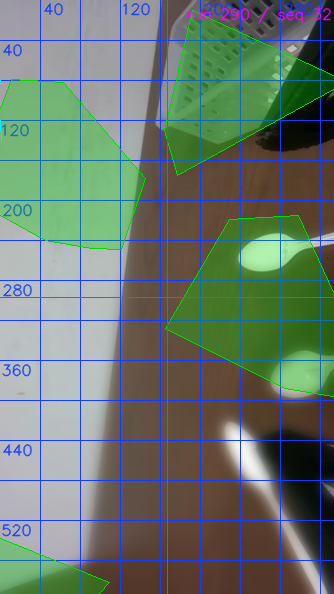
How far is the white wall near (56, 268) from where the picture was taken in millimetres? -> 540 mm.
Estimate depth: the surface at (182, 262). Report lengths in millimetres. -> 444 mm.
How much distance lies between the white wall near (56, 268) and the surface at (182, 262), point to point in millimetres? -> 241 mm.
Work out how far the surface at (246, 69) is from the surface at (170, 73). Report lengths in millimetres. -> 144 mm.
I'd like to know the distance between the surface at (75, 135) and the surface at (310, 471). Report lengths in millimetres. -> 613 mm.
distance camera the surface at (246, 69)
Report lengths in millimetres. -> 252 mm.
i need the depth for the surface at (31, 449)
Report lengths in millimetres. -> 536 mm.
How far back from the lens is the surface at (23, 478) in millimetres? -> 532 mm.
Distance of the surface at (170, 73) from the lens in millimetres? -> 358 mm.
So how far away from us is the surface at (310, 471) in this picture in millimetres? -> 77 mm.
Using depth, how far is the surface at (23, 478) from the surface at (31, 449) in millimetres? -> 52 mm.
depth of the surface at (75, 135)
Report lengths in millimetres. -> 547 mm.
